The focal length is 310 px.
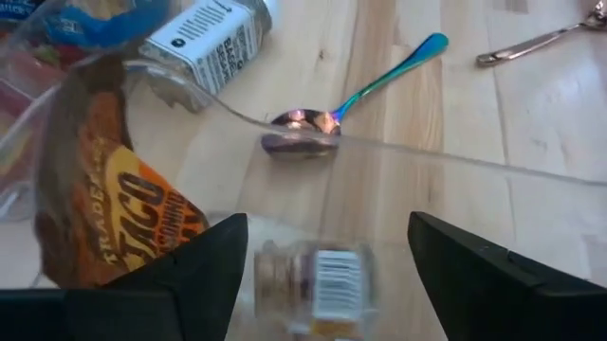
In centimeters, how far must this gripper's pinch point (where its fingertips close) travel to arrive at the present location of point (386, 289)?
8.9

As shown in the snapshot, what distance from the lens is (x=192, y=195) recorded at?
19.7 centimetres

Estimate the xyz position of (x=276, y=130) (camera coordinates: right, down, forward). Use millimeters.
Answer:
(-21, -31, 222)

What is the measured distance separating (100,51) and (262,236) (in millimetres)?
170

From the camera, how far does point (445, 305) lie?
0.279 feet

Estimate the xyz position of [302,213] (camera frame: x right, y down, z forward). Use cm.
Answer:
(-0.2, 2.5, 19.5)

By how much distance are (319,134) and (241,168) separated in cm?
5.9

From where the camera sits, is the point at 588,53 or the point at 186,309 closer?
the point at 186,309

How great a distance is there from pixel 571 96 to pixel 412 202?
18.1 cm

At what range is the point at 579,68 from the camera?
269mm

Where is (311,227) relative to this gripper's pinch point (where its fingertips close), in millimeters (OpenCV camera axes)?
(-6, 15, 81)

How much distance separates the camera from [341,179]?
0.680 feet

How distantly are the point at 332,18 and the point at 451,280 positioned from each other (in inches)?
10.56

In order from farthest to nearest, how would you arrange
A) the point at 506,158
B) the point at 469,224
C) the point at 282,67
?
the point at 282,67 > the point at 506,158 > the point at 469,224

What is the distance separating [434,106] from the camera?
241 mm

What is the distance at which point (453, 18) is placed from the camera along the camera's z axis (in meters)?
0.294

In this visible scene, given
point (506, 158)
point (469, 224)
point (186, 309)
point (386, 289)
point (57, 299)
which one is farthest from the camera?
point (506, 158)

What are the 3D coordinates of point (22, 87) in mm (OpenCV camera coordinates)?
(-166, -50, 178)

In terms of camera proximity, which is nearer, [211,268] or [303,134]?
[211,268]

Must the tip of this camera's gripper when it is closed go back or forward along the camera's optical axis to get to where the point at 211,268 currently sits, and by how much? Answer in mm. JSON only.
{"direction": "back", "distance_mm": 37}

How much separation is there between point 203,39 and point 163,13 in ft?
0.317

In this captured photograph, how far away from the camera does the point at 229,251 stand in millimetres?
83

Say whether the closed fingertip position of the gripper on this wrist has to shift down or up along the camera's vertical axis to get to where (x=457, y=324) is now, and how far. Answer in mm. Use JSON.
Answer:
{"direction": "down", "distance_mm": 20}

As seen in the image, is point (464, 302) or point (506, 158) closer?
point (464, 302)

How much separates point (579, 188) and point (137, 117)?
31.8cm

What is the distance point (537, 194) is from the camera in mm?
209

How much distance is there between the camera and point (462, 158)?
0.220m
